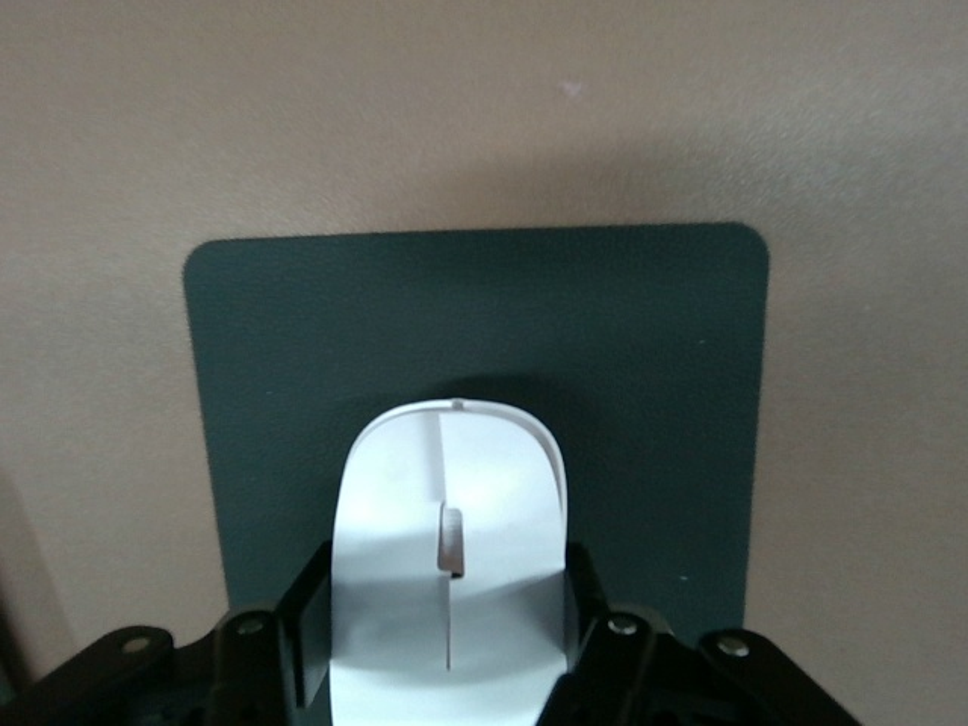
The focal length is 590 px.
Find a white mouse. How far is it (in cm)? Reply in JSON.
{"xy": [449, 499], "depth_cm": 13.4}
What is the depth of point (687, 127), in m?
0.16
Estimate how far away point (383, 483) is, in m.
0.14
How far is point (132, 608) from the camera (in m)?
0.18
